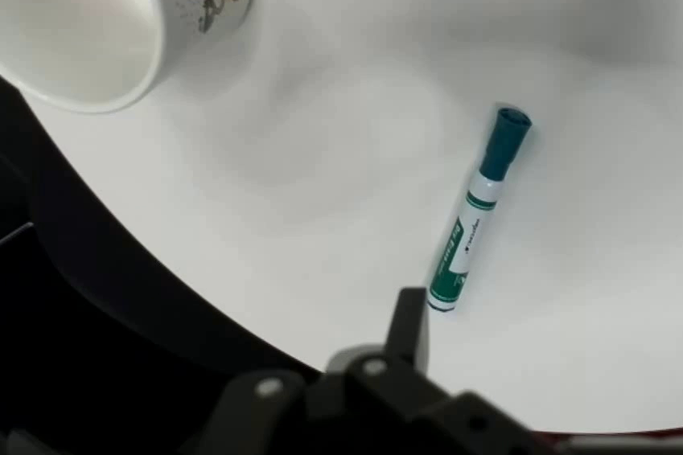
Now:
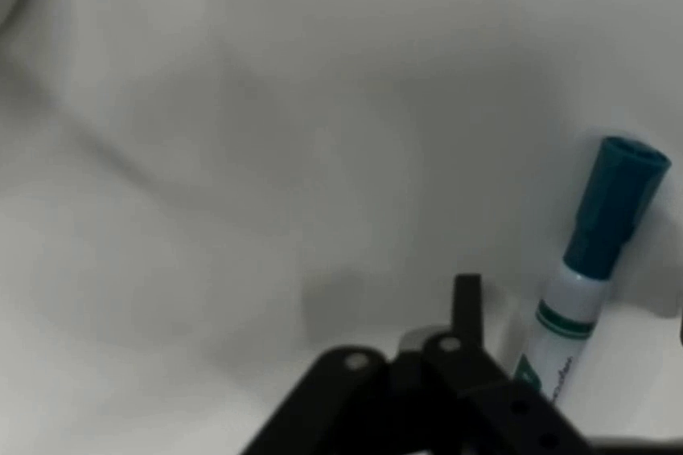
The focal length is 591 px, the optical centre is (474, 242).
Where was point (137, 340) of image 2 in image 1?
[273, 177]
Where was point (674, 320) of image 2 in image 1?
[542, 208]
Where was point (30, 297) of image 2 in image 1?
[228, 148]
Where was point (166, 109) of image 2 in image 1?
[298, 67]
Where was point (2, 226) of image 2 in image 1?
[221, 112]
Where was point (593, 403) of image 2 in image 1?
[500, 248]
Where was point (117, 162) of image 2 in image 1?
[274, 89]
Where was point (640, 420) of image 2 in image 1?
[526, 263]
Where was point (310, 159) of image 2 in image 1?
[360, 98]
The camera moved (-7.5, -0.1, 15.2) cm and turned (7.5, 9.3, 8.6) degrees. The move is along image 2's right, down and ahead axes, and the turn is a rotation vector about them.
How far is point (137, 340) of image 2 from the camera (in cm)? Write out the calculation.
Match in image 1: (273, 177)
Lens distortion: small
Without the rotation = (273, 177) rotated by (-7.5, -9.3, -8.6) degrees = (157, 293)
Disparity in y = 293 − 340 = -47 px
Pixels from centre = 293 − 242 = 51 px
Depth = (focal length × move down − pixels from centre × move ahead) ÷ disparity = (591 × (-0.1) − 51 × 15.2) ÷ (-47) = (-59.1 − 775.2) ÷ (-47) = -834.3 ÷ (-47) = 17.8 cm
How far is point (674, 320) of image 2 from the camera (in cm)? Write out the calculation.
Match in image 1: (542, 208)
Lens distortion: small
Without the rotation = (542, 208) rotated by (-7.5, -9.3, -8.6) degrees = (446, 283)
Disparity in x = 446 − 674 = -228 px
Pixels from centre = 446 − 474 = -28 px
Depth = (focal length × move right − pixels from centre × move ahead) ÷ disparity = (591 × (-7.5) − (-28) × 15.2) ÷ (-228) = (-4432.5 − (-425.6)) ÷ (-228) = -4006.9 ÷ (-228) = 17.6 cm
